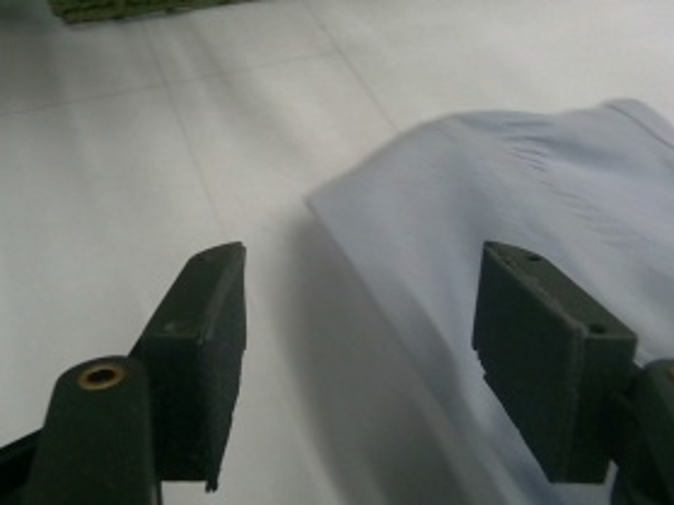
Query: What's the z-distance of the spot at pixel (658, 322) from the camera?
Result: 18.1 cm
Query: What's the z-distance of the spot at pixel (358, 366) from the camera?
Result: 18.0 cm
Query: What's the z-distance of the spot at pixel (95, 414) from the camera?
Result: 6.0 cm
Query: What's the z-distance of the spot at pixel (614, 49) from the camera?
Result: 30.3 cm
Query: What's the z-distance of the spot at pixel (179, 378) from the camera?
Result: 7.2 cm
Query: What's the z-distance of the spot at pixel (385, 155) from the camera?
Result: 21.1 cm
